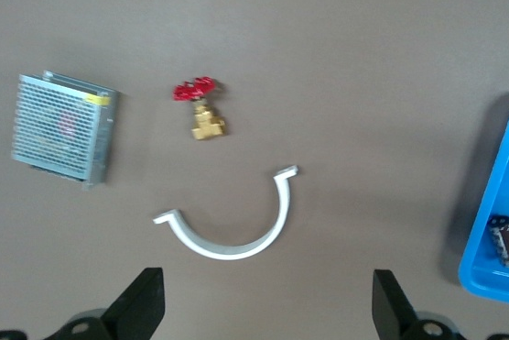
> how far is the dark brown cylindrical electrolytic capacitor at pixel (505, 241) in front of gripper along the direction its pointing
(Unit: mm) Roughly is fine. Use a full sentence.
Depth-wise, along the approach, the dark brown cylindrical electrolytic capacitor at pixel (505, 241) lies in front of the fingers by 269 mm.
> How far ahead of the fingertips is the white curved bracket, measured along the gripper's pointing direction, in mm? Roughly is fine. Use a full sentence.
Ignoring sideways offset, the white curved bracket is ahead of the fingertips along the tool axis by 302 mm.
> Could you work out how far sideways the hand has to go to line up with the dark brown cylindrical electrolytic capacitor at pixel (505, 241), in mm? Roughly is fine. Use a full sentence.
The off-center distance of the dark brown cylindrical electrolytic capacitor at pixel (505, 241) from the gripper centerline is 278 mm right.
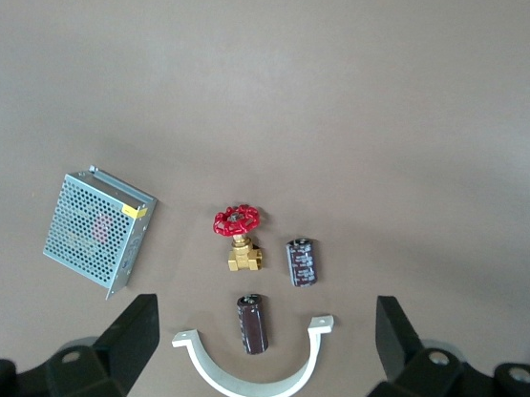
> how far is the white curved bracket in front of gripper along the direction its pointing
(Unit: mm) Roughly is fine. Use a full sentence.
Depth-wise, along the approach, the white curved bracket lies in front of the fingers by 272 mm.
> How far ahead of the fingertips is the capacitor at pixel (247, 304), measured along the gripper's pointing direction, in mm? Roughly is fine. Use a full sentence.
Ignoring sideways offset, the capacitor at pixel (247, 304) is ahead of the fingertips along the tool axis by 251 mm.
> Could you work out how far sideways the hand has to go to line up with the white curved bracket, in mm? Roughly is fine. Use a full sentence.
The off-center distance of the white curved bracket from the gripper centerline is 99 mm left.
